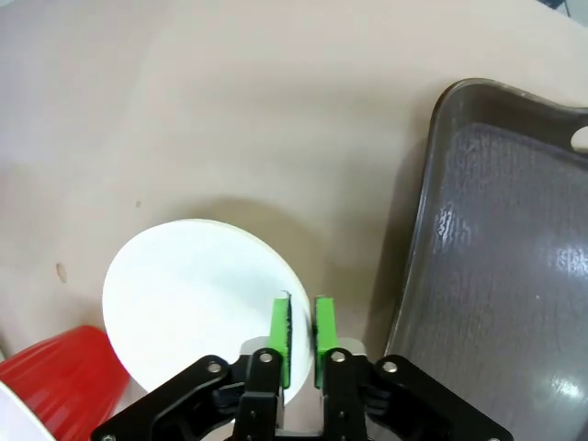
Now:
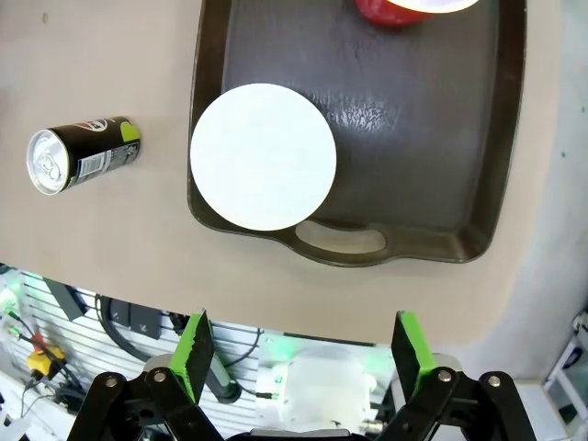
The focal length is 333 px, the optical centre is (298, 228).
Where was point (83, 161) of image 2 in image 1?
out of view
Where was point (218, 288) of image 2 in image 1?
out of view
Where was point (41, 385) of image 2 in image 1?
out of view
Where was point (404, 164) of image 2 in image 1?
out of view
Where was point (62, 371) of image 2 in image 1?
out of view
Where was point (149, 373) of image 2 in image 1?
on the gripper
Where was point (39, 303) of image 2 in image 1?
out of view
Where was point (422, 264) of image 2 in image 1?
out of view
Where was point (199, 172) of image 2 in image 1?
out of view
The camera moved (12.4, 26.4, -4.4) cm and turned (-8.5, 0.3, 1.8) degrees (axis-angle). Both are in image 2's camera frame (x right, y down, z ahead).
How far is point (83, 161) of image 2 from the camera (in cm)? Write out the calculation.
In image 1: out of view, so can't triangulate
Depth: about 21.7 cm
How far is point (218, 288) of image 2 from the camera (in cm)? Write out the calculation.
In image 1: out of view, so can't triangulate
Depth: about 35.6 cm
